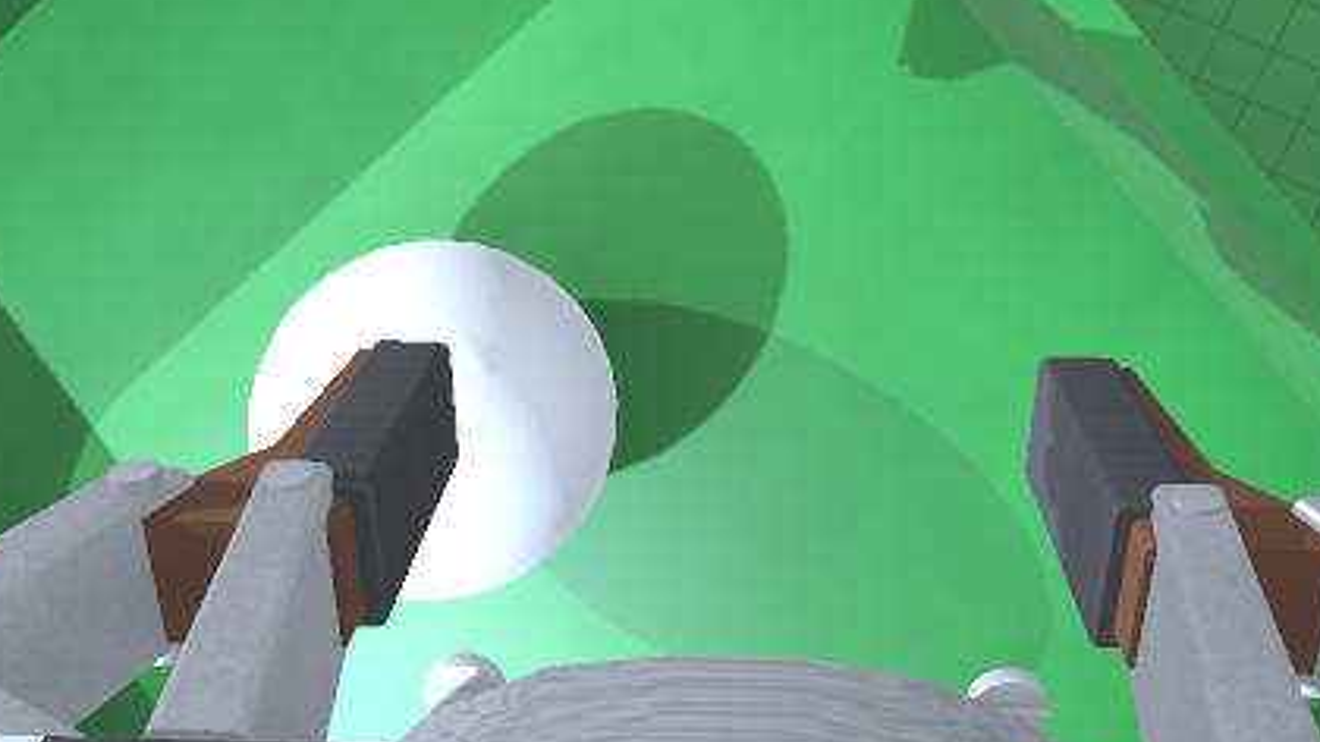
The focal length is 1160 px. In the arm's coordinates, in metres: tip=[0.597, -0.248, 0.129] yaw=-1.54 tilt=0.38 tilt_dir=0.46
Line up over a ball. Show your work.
Ball: at (504, 388)
Spot straight below the gripper: (816, 336)
Offset right in the picture ≈ -0.044 m
Offset up in the picture ≈ -0.005 m
Picture right, in the arm's axes = (cos(yaw), sin(yaw)) = (cos(-1.54), sin(-1.54)) = (0.031, -1.000)
Picture up, in the arm's axes = (-sin(yaw), cos(yaw)) = (1.000, 0.031)
Move = offset right · picture right + offset up · picture up = -0.044 · (0.031, -1.000) + (-0.005) · (1.000, 0.031) = (-0.006, 0.044) m
Target = tip + move = (0.597, -0.248) + (-0.006, 0.044) = (0.591, -0.204) m
Distance to move = √((-0.006)² + 0.044²) = 0.044 m
Already lined up (within 0.02 m)? 0.044 ≥ 0.02, so no
